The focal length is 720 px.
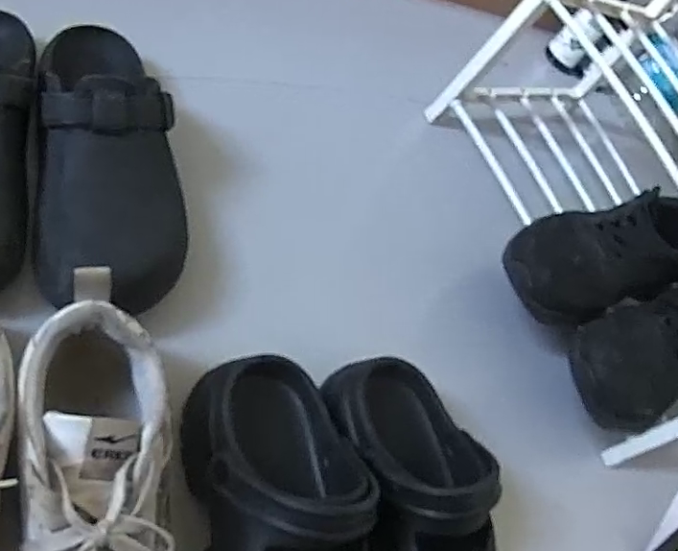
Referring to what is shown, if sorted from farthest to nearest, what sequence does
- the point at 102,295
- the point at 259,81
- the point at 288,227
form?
1. the point at 259,81
2. the point at 288,227
3. the point at 102,295

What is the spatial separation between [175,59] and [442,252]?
32.1 centimetres

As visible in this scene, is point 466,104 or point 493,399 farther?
point 466,104

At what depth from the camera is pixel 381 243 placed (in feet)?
2.172

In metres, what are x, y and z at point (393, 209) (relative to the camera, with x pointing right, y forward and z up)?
(0.054, 0.692, 0.064)

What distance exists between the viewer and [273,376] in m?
0.486

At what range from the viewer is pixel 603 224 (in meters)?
0.650

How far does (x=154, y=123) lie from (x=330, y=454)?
0.277 metres

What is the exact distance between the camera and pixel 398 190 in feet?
2.321

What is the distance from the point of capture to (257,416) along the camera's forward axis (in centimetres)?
46.5

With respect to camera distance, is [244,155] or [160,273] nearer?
[160,273]

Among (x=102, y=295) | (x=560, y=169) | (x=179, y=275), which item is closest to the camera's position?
(x=102, y=295)

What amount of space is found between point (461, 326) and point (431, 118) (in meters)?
0.253

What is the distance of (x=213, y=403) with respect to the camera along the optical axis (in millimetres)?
452

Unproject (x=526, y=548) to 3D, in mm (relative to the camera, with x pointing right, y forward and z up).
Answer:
(174, 578, -229)

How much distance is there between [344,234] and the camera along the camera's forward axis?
64.8 centimetres

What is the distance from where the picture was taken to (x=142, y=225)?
19.21 inches

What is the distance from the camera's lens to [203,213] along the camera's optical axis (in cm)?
59.1

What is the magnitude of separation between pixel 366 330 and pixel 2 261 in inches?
11.99

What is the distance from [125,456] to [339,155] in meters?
0.409

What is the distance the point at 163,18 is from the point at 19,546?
546 mm

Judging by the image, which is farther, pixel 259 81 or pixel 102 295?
pixel 259 81

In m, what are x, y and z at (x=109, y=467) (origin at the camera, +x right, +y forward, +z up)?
(-0.125, 0.364, -0.105)
